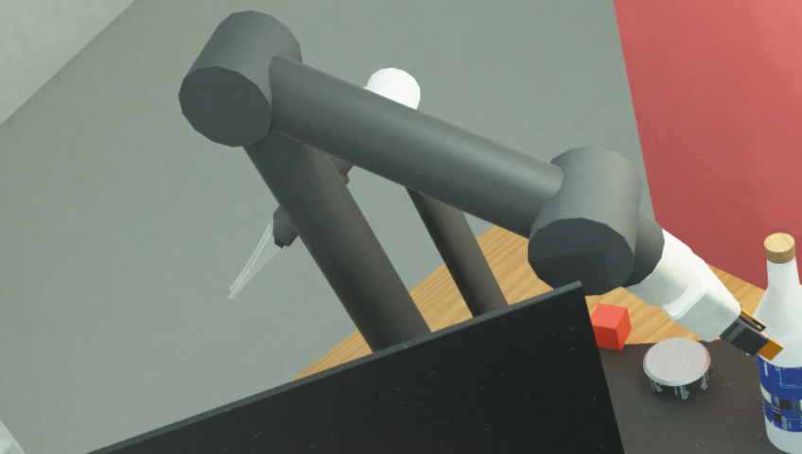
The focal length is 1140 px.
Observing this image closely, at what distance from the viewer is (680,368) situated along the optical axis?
57.45 inches

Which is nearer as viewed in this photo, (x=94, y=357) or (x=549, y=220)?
(x=549, y=220)

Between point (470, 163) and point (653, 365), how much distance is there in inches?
22.33

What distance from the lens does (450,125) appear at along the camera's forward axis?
1.063 metres

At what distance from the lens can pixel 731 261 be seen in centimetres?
201.4

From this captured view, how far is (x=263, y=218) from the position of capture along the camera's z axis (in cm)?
371.0

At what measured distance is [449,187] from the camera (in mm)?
1042

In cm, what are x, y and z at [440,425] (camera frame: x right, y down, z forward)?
(3.4, 17.2, 99.2)

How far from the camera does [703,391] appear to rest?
1.460 meters

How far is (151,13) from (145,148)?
3.913 feet

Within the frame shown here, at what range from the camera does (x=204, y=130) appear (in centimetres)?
111.6

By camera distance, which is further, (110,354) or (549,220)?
(110,354)

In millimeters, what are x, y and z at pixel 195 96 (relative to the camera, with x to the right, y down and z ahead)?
(-196, -125, 1090)

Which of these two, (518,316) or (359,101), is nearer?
(518,316)

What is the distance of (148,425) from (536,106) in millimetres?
1609

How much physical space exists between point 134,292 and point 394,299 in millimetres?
2476

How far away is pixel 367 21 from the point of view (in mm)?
4580
